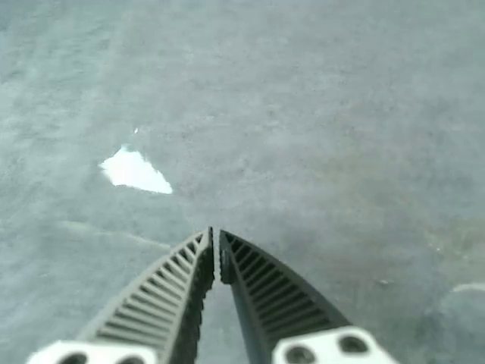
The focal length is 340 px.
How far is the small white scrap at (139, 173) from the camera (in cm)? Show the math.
True size ≈ 2.0 cm
Edges: (128, 186), (150, 162)
Size in pixels = √((150 − 128)² + (186 − 162)²) = 33 px
Distance = focal length × true size / size in pixels = 340 × 2.0 / 33 = 20.6 cm
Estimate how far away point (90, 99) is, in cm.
23.5
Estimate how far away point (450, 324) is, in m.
0.166
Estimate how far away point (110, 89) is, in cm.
23.7
